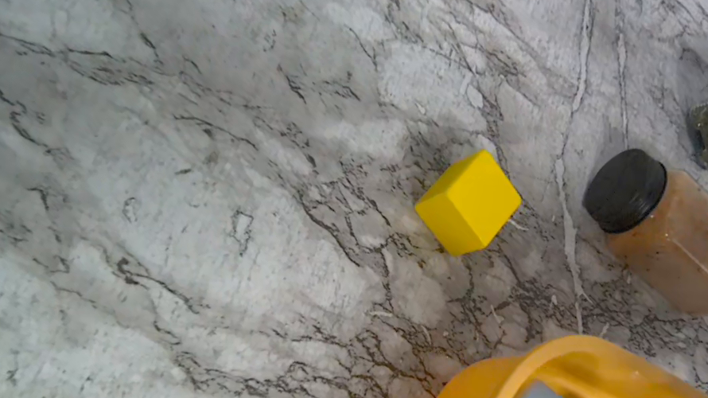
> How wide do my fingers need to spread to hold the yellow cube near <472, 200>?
3.9 centimetres
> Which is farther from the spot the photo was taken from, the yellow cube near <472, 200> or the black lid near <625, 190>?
the black lid
